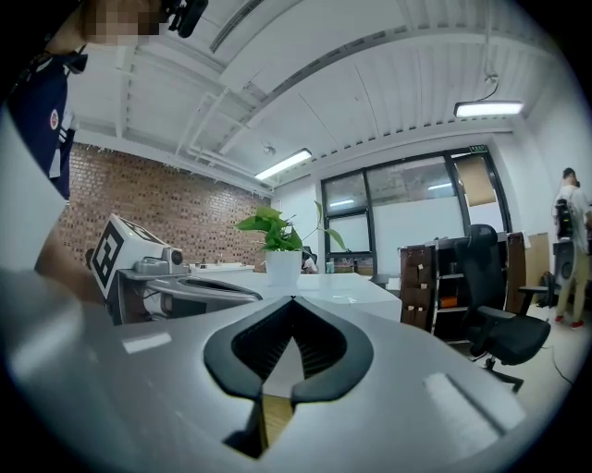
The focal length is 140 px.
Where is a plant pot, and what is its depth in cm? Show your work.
Location: (282, 265)
Endpoints: (266, 269), (300, 269)
Size in the image = 300 - 266 = 34 px
True size ≈ 7.8 cm
Depth = focal length · true size / size in the image = 140 · 7.8 / 34 = 32.1 cm
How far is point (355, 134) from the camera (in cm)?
191.8
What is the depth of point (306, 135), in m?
2.004
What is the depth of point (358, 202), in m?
2.518
